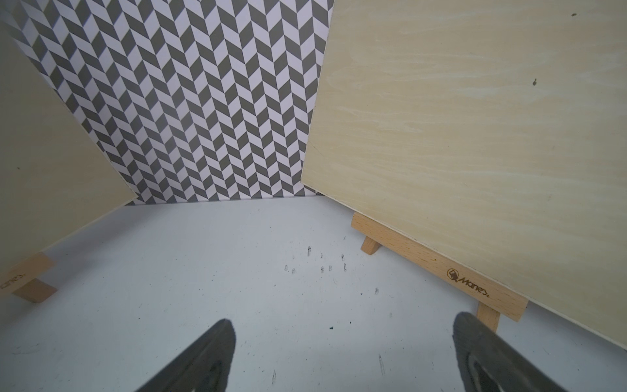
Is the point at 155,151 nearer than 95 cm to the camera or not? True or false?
True

